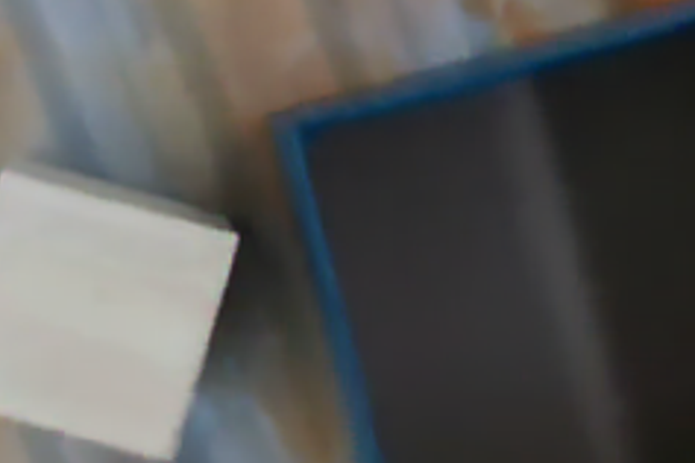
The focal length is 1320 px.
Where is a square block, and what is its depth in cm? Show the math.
Location: (104, 259)
Edge pixels: (56, 428), (123, 192)
Span in pixels = √((123 - 56)² + (428 - 192)²) = 245 px
Physical span ≈ 6.3 cm
Distance = focal length · physical span / span in pixels = 1320 · 6.3 / 245 = 33.9 cm
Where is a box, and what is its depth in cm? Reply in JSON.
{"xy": [626, 212], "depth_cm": 38.1}
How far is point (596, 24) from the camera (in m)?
0.376
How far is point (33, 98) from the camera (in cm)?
37.3
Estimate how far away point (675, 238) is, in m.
0.383
